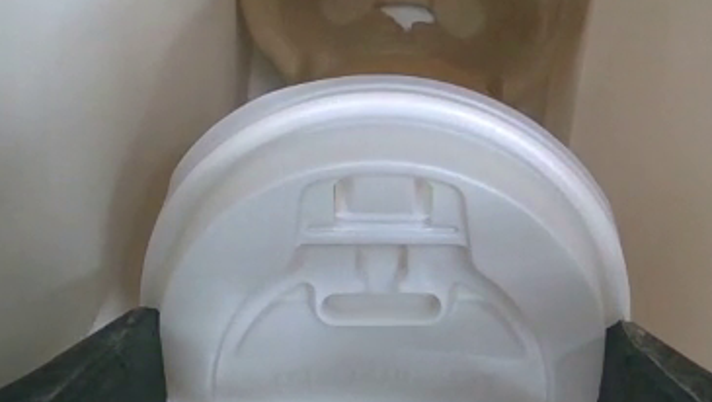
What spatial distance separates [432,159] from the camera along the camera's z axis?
127 millimetres

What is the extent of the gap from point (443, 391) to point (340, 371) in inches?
0.70

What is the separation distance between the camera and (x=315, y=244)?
5.23 inches

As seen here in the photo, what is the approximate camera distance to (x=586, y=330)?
0.135 metres

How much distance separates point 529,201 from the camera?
128mm

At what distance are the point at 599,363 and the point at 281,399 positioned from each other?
54 millimetres

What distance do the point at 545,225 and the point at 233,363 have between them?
5.6 cm

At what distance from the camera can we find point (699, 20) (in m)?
0.181

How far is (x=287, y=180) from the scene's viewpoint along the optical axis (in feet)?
0.421

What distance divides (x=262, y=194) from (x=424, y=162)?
0.025 meters

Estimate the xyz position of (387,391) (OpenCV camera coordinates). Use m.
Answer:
(0.006, 0.032, 0.142)

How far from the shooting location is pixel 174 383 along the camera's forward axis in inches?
5.67

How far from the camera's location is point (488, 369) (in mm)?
139

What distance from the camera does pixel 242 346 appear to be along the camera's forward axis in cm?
14.0

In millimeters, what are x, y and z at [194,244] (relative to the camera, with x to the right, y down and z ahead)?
(-25, 7, 132)

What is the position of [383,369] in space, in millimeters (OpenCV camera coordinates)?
(5, 28, 141)

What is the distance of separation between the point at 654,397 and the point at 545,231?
0.030 meters
